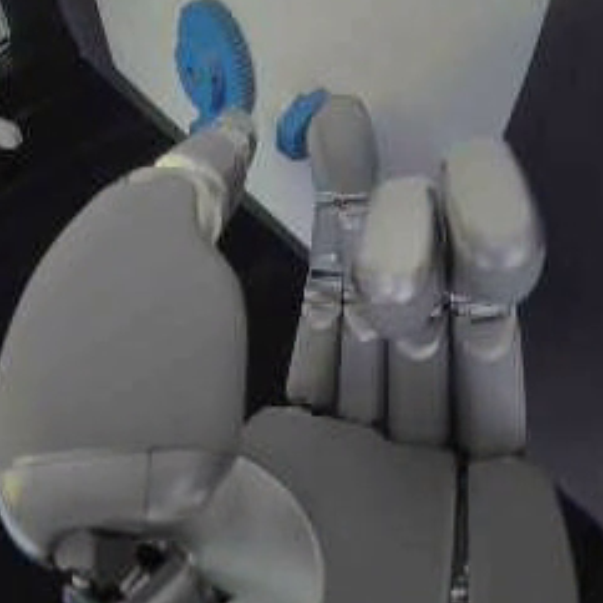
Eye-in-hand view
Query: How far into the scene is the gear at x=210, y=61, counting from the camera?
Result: about 155 millimetres
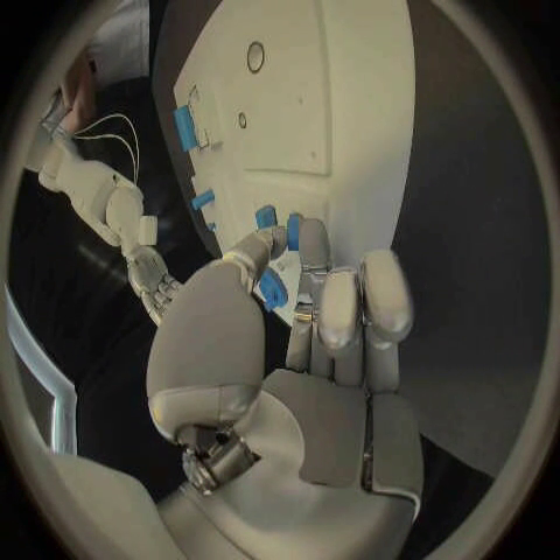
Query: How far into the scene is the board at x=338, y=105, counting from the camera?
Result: about 71 millimetres
